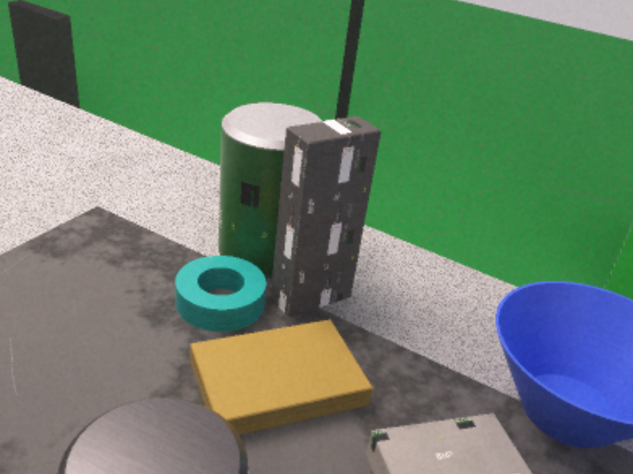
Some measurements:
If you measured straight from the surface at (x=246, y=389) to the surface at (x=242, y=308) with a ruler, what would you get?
6.9 centimetres
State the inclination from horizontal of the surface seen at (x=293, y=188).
90 deg
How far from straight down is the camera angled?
58 deg
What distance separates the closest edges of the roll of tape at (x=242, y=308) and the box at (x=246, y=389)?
2.1 centimetres
